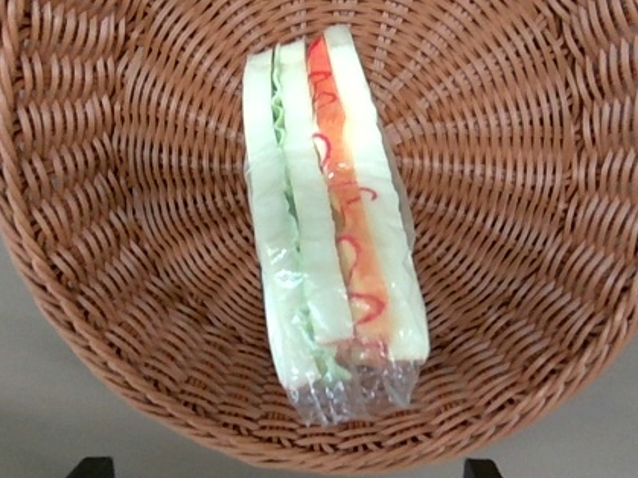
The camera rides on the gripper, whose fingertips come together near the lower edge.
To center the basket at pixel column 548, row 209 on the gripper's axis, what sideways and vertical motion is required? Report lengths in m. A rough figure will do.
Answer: Aligning the claw with the basket at pixel column 548, row 209 in the gripper's own frame takes 0.11m to the right and 0.07m up.
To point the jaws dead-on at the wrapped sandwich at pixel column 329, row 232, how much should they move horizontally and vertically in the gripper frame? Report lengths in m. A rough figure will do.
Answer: It's 0.01m to the right and 0.06m up in the gripper's frame.
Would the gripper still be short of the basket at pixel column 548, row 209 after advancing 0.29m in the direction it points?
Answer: Nope
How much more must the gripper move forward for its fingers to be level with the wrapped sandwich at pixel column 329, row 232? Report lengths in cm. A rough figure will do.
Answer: Approx. 4cm.
